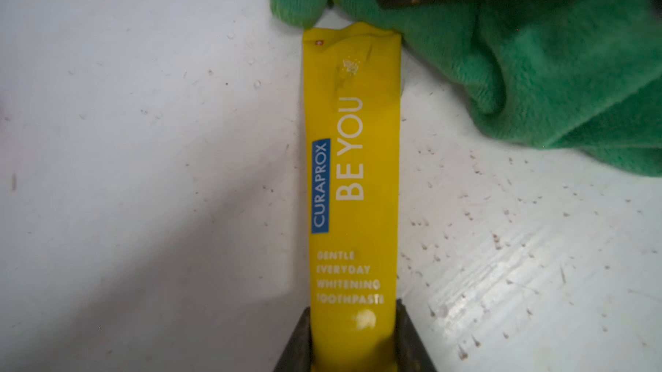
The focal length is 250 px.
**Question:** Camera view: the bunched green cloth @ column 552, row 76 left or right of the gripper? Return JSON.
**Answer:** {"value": "right"}

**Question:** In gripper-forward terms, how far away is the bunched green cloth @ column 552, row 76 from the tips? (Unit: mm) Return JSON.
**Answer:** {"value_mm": 17}

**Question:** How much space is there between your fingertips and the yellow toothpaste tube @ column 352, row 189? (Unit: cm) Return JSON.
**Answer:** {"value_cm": 4.7}

